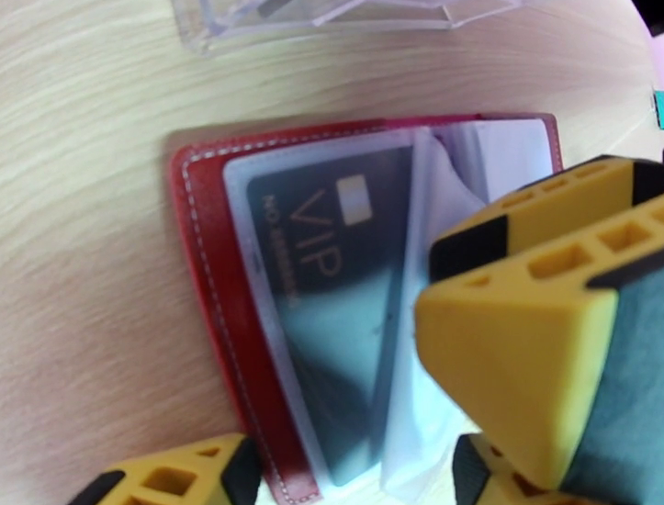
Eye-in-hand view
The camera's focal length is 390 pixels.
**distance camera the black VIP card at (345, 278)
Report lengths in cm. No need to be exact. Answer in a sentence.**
The black VIP card at (345, 278) appears at a camera distance of 10 cm.

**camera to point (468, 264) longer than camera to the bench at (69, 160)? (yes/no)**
yes

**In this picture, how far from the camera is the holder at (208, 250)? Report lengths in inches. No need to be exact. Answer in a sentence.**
The holder at (208, 250) sits 3 in from the camera.

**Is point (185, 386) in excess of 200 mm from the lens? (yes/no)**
no

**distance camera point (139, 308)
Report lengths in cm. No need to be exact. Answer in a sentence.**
From the lens, point (139, 308) is about 8 cm away.

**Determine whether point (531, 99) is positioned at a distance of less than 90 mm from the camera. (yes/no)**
no

